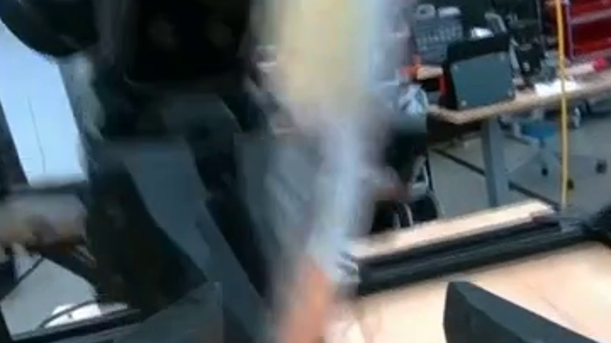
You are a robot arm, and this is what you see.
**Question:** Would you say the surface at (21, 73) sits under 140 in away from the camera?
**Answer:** No.

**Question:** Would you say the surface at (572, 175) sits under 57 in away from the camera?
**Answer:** No.

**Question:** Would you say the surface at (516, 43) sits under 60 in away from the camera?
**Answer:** No.

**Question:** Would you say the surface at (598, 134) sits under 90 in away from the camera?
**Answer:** No.

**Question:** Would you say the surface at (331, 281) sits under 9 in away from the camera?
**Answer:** Yes.

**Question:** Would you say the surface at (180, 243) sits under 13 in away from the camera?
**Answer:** Yes.

